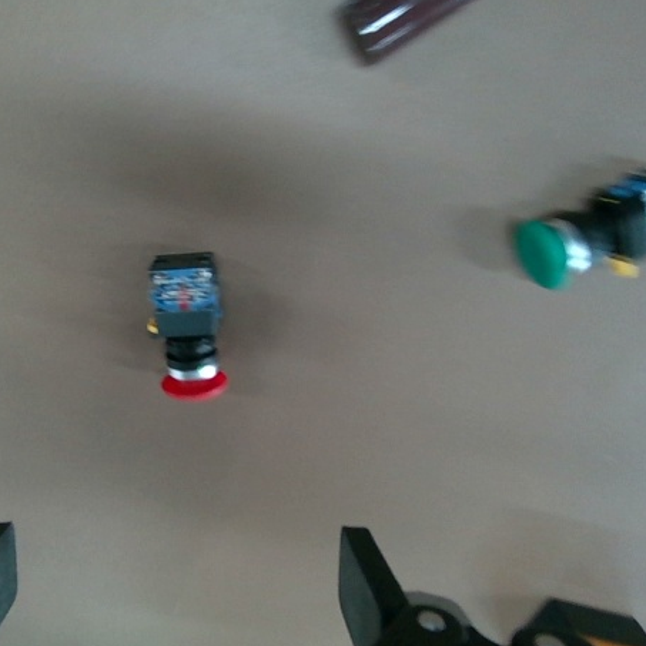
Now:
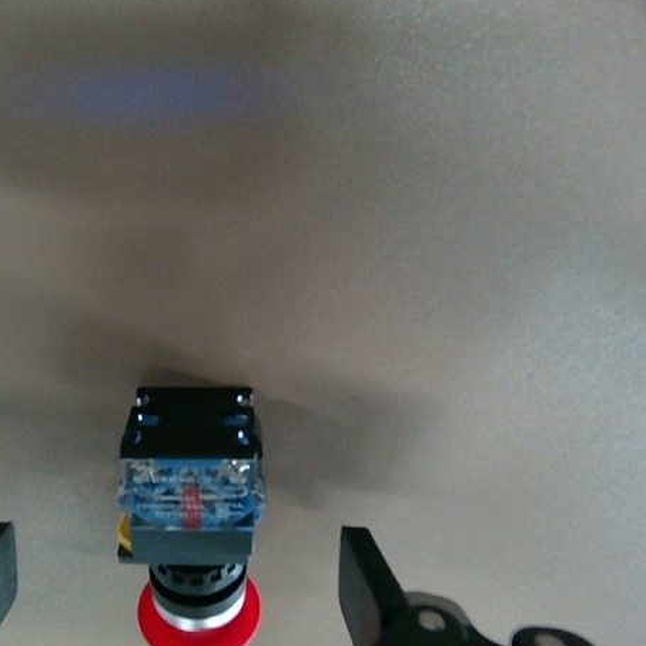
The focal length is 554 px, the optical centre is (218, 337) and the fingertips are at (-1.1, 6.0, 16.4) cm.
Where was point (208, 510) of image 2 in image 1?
[191, 299]
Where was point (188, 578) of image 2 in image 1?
[184, 345]
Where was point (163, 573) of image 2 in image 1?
[172, 346]
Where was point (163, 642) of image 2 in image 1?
[172, 389]
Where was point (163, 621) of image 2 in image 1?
[171, 376]
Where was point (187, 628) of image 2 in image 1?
[184, 378]
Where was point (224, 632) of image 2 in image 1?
[205, 384]
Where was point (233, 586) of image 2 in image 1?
[208, 354]
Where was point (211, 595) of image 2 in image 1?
[196, 356]
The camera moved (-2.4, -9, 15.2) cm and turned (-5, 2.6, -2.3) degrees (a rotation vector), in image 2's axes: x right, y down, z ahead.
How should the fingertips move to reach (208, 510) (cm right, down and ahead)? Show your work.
Same point in image 1: (191, 299)
Lens distortion: small
Corrected for the turn = (191, 299) rotated by (5, -2.6, 2.3) degrees = (168, 248)
Shift in y = 248 - 510 = -262 px
Pixels from centre = 248 - 337 = -89 px
Depth = (focal length * move down - pixels from centre * move ahead) / shift = (554 * (-9) - (-89) * 15.2) / (-262) = (-4986 - (-1352.8)) / (-262) = -3633.2 / (-262) = 13.9 cm
Right of the camera = (x - centre x) * depth / focal length = (208 - 218) * 13.9 / 554 = -0.3 cm
Down from the camera = (y - centre y) * depth / focal length = (510 - 337) * 13.9 / 554 = 4.3 cm
Offset = (right, down, depth) - fingertips = (-0.3, 4.3, 13.9) - (-1.1, 6.0, 16.4) = (0.8, -1.7, -2.5) cm
Would the fingertips close on that exact spot? no
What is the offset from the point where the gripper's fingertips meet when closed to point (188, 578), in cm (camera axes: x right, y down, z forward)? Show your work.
Same point in image 1: (184, 345)
Lens distortion: small
Corrected for the turn = (184, 345) rotated by (5, -2.6, 2.3) degrees = (159, 295)
Shift in y = 295 - 578 = -283 px
Pixels from centre = 295 - 337 = -42 px
Depth = (focal length * move down - pixels from centre * move ahead) / shift = (554 * (-9) - (-42) * 15.2) / (-283) = (-4986 - (-638.4)) / (-283) = -4347.6 / (-283) = 15.4 cm
Right of the camera = (x - centre x) * depth / focal length = (188 - 218) * 15.4 / 554 = -0.8 cm
Down from the camera = (y - centre y) * depth / focal length = (578 - 337) * 15.4 / 554 = 6.7 cm
Offset = (right, down, depth) - fingertips = (-0.8, 6.7, 15.4) - (-1.1, 6.0, 16.4) = (0.3, 0.7, -1.0) cm
Would the fingertips close on that exact spot? yes
